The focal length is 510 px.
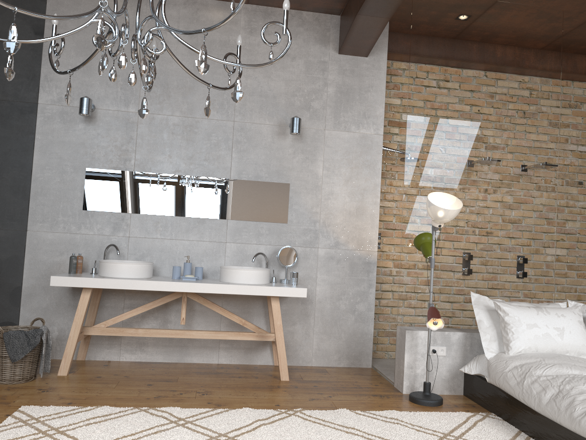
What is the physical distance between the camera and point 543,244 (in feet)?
14.5

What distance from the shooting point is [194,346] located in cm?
460

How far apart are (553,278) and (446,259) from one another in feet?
3.28

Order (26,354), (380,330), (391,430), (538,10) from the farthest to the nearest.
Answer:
(380,330) > (538,10) > (26,354) > (391,430)

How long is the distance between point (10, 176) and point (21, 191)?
256mm

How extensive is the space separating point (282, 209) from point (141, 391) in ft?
6.53

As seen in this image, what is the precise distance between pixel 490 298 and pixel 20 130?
4.18 meters

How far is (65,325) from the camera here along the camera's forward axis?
14.6ft

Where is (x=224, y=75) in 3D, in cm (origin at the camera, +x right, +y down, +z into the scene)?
(-64, -135, 474)

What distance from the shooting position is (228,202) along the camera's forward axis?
15.4 feet

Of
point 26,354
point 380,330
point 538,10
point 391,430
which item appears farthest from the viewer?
point 380,330

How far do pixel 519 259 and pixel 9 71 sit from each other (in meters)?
4.00

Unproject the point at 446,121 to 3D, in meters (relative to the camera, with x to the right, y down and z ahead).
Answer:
(1.31, -0.84, 4.35)

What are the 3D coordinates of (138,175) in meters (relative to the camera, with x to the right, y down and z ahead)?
(-1.39, -0.40, 4.59)

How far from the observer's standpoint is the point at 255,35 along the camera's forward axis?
15.7 feet

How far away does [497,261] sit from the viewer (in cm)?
436

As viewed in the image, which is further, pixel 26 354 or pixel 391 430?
pixel 26 354

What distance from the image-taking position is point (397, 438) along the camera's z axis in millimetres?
2991

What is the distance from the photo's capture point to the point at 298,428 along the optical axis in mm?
3062

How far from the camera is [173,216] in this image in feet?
15.2

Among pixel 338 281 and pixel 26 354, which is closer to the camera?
pixel 26 354

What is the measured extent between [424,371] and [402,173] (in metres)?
2.18
